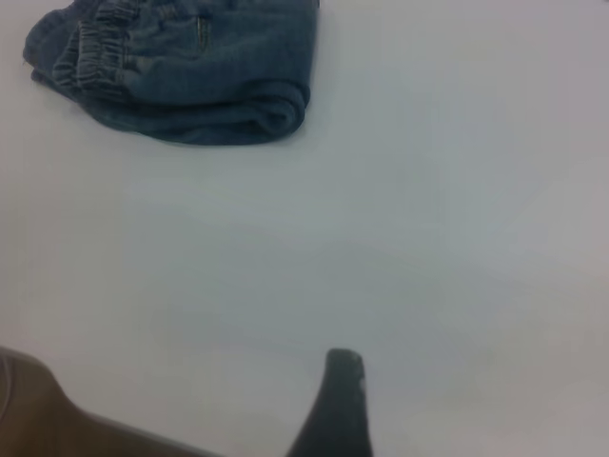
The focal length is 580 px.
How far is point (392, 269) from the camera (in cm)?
46.2
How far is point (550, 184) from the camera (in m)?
0.504
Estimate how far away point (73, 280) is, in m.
0.464
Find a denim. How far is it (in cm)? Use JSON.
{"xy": [193, 71], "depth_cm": 52.9}
